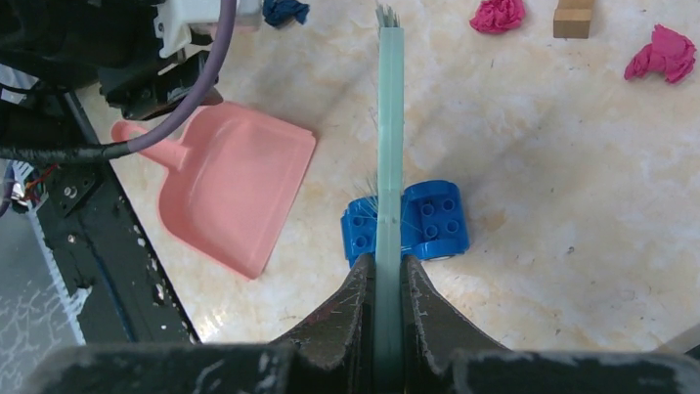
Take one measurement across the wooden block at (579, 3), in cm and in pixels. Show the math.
True size ≈ 2.4 cm
Edges: (560, 0), (592, 6)
Size in pixels = √((592 - 560)² + (6 - 0)²) = 33 px
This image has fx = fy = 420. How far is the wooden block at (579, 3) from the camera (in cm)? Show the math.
Distance from the camera = focal length × true size / size in pixels = 420 × 2.4 / 33 = 30.5 cm
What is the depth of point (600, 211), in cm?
29.1
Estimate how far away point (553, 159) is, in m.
0.308
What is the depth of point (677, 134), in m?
0.282
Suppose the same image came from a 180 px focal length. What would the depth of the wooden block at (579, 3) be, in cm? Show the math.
Distance from the camera = focal length × true size / size in pixels = 180 × 2.4 / 33 = 13.1 cm
